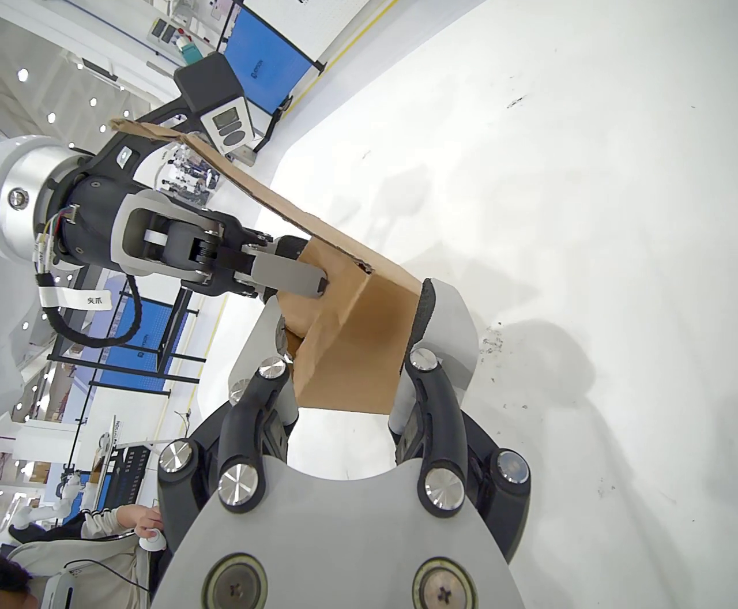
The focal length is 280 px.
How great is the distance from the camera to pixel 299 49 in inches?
113.67

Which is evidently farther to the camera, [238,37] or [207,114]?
[238,37]

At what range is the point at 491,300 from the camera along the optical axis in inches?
6.21

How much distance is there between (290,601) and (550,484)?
12.0 centimetres

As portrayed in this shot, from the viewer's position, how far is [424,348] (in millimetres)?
88

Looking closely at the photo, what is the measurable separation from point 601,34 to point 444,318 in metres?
0.212

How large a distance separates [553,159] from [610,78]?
5.3 cm

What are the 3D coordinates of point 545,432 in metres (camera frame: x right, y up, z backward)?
(0.086, -0.061, -0.118)

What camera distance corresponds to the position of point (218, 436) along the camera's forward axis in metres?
0.078

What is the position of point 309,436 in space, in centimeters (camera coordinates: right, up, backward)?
(-4.1, -12.9, -25.2)

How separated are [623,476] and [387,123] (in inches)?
13.91

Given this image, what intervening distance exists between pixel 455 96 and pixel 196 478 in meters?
0.306

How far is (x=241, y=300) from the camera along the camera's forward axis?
0.561 metres

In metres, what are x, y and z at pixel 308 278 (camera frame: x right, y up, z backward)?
(-0.023, 0.009, -0.139)

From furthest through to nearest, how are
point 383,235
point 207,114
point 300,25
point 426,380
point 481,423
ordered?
point 300,25
point 383,235
point 207,114
point 481,423
point 426,380

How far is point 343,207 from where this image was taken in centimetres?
33.7

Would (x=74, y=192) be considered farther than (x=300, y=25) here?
No

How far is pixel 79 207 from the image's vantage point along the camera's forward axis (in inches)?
5.88

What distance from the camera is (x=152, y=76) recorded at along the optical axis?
9.433ft

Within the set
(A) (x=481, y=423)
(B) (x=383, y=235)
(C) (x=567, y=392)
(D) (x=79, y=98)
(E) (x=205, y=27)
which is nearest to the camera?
(C) (x=567, y=392)

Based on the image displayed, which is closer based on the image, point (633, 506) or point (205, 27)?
point (633, 506)

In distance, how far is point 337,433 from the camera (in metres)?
0.225

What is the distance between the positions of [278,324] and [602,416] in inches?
5.43
